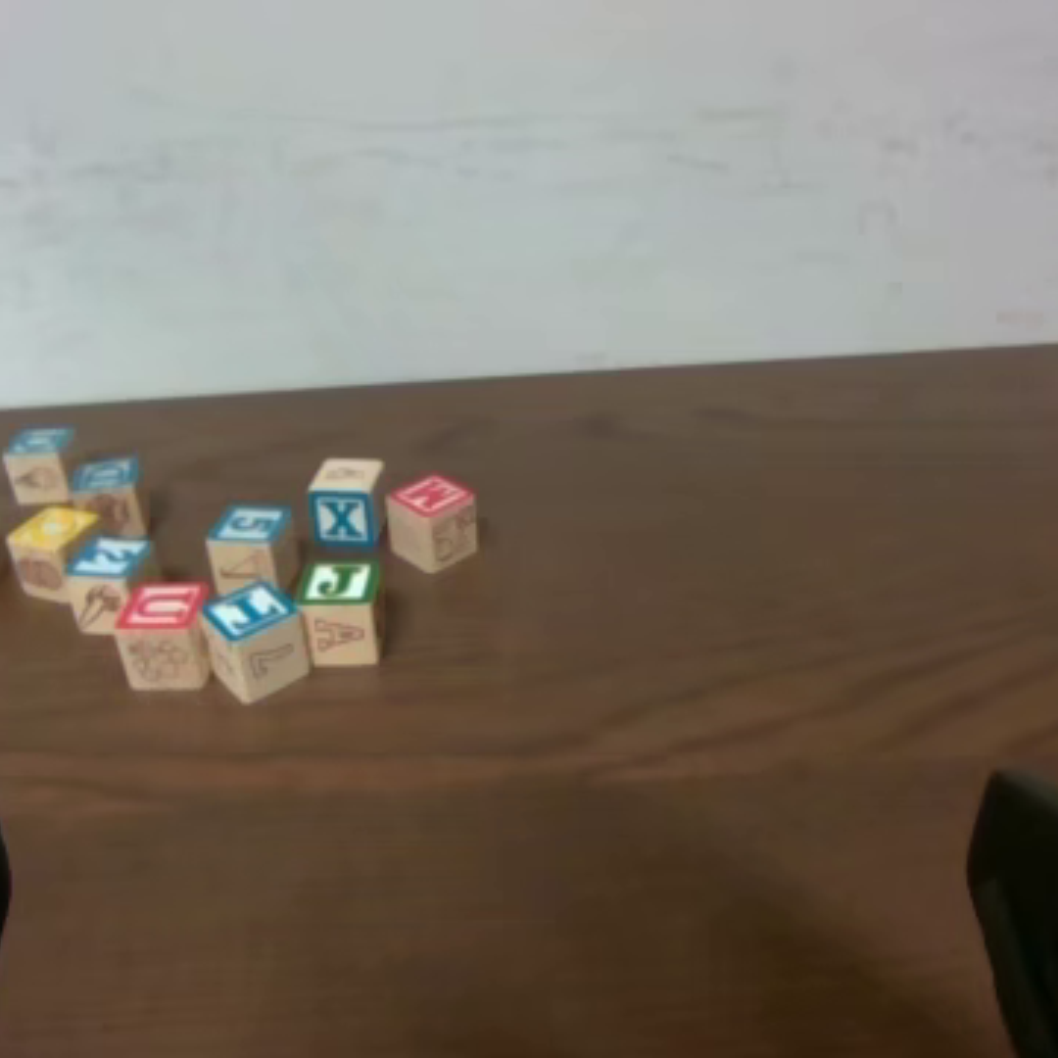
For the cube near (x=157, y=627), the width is 1.3in.
